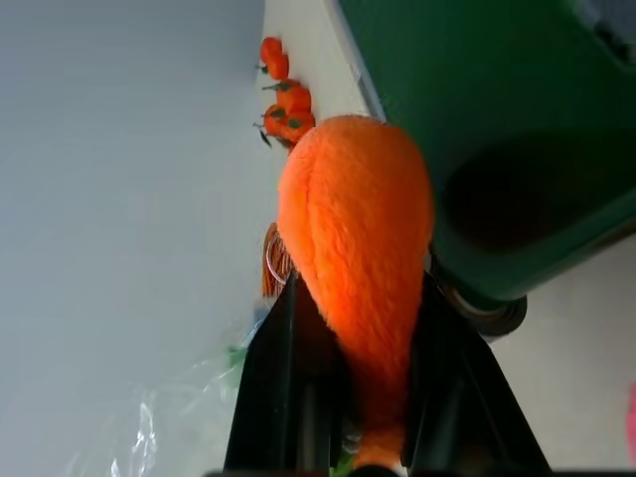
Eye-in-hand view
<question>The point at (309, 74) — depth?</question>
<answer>19.3 inches</answer>
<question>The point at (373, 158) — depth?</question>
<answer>2.4 inches</answer>
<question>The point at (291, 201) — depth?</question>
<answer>2.5 inches</answer>
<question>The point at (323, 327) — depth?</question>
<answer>2.5 inches</answer>
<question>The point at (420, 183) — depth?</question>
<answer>2.6 inches</answer>
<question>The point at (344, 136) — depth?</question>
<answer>2.5 inches</answer>
